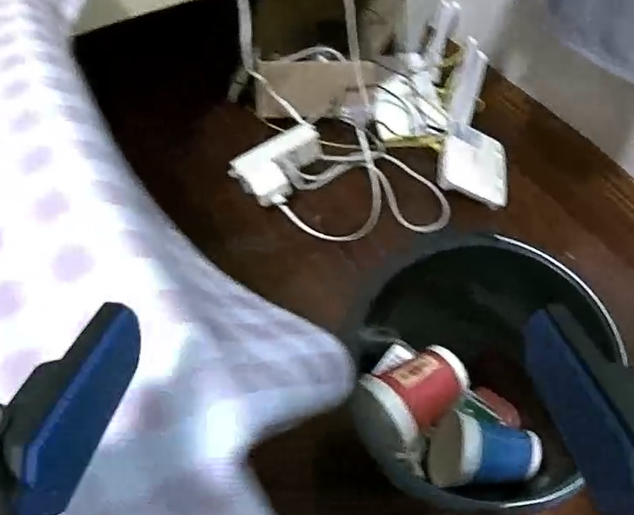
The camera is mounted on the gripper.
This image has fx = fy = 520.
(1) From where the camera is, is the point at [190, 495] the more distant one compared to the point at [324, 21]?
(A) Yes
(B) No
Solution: (B)
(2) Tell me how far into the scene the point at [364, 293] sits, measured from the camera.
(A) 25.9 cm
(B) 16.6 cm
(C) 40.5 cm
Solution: (C)
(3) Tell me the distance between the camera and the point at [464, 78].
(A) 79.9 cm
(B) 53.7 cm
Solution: (A)
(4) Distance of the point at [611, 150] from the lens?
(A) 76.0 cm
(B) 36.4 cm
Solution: (A)
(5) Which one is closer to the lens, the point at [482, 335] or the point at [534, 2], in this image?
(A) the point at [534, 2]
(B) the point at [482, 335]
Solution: (B)
